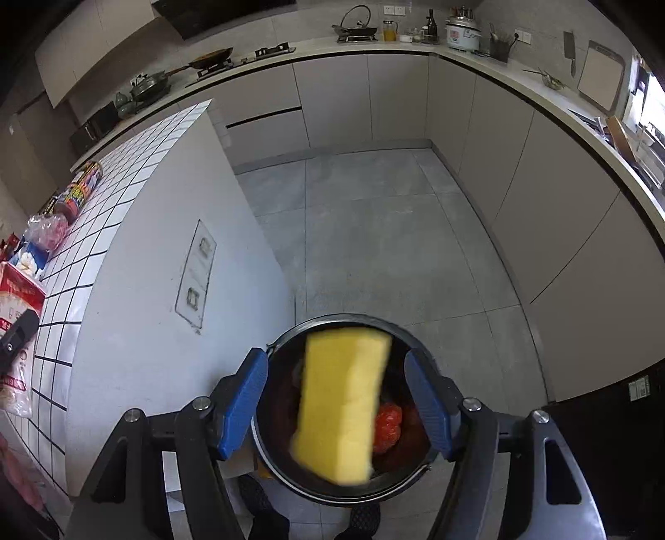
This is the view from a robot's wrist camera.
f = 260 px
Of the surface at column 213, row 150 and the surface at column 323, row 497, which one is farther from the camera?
surface at column 213, row 150
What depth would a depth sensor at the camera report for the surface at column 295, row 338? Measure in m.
0.324
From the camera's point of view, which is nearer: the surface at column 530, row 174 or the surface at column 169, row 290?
surface at column 169, row 290
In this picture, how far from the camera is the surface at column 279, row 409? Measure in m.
0.349
